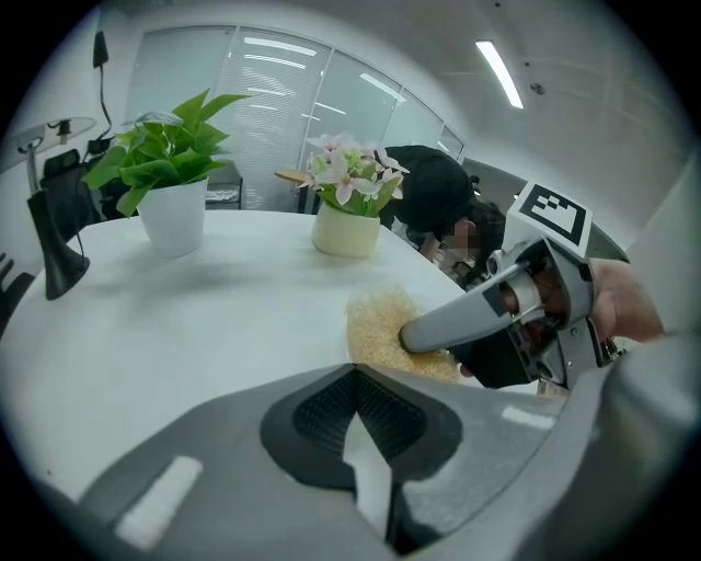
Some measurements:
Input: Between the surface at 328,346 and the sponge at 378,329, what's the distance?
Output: 55mm
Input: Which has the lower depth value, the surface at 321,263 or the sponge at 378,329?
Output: the sponge at 378,329
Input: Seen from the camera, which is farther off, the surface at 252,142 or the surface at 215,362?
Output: the surface at 252,142
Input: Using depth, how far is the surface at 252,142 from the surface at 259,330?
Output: 2211mm
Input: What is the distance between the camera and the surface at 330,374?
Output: 91mm
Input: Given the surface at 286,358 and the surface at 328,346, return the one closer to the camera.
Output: the surface at 286,358
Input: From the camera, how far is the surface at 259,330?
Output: 137mm
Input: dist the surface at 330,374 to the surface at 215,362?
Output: 95mm
